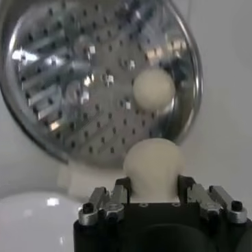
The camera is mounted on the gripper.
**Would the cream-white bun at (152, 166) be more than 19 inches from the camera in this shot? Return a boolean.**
false

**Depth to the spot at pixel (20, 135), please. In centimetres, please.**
45.3 centimetres

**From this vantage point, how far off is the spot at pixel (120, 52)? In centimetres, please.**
39.3 centimetres

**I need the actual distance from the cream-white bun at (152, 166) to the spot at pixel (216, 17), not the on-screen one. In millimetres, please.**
516 millimetres

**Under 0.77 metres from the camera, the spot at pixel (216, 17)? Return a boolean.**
true

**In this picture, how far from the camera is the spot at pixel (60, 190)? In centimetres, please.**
46.3 centimetres

